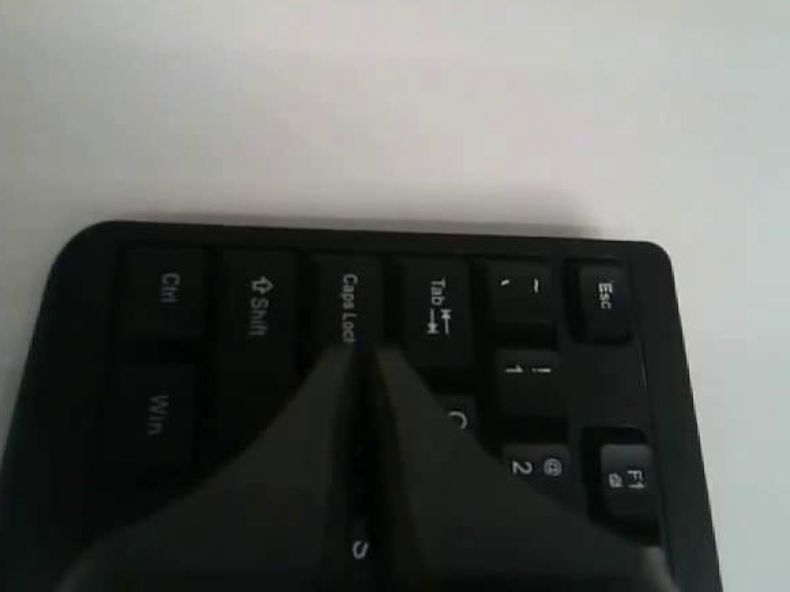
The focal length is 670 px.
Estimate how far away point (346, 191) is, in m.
0.17
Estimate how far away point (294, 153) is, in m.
0.17
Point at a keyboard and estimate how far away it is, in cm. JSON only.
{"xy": [180, 334], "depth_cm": 13.5}
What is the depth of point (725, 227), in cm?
18.1
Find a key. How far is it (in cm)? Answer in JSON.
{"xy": [437, 316], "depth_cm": 14.2}
